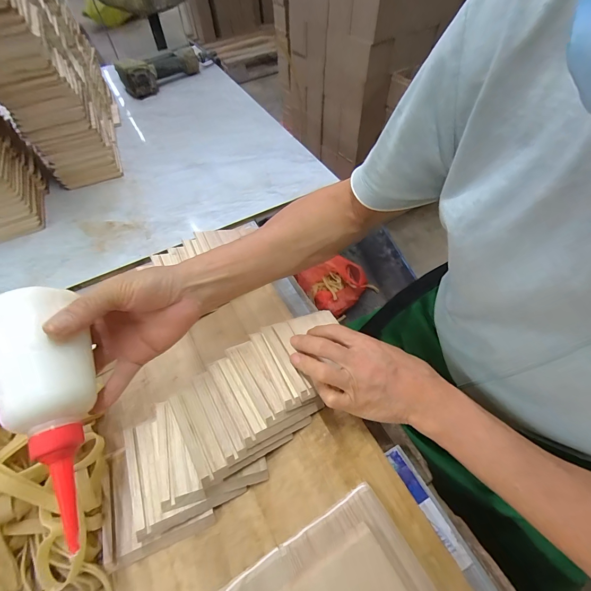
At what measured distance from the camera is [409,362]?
30.1 centimetres

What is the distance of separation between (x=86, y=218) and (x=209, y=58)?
649 mm

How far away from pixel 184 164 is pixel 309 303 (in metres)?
0.39

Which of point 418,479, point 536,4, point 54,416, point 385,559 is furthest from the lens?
point 418,479

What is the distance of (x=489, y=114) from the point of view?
8.14 inches

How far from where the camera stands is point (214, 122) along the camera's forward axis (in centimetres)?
69.0

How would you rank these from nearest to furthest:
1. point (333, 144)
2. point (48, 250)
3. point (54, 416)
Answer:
1. point (54, 416)
2. point (48, 250)
3. point (333, 144)

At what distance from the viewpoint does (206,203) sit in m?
0.54

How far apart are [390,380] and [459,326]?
0.10 meters

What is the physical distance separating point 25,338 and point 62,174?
0.48 meters

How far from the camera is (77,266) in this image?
46.2 cm

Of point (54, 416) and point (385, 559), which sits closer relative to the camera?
point (54, 416)

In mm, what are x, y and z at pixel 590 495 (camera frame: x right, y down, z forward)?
(206, 140, 219)

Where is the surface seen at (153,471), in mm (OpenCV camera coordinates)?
(-131, 162, 289)

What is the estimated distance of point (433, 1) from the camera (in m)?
1.12

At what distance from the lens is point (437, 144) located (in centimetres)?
25.3

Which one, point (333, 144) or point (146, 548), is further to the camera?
point (333, 144)

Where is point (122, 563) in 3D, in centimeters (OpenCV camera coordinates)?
(-14.7, 22.8, 26.7)

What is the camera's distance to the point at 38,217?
1.642ft

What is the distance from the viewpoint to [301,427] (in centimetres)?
32.2

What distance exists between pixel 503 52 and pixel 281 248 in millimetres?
219

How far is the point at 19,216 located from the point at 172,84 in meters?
0.56
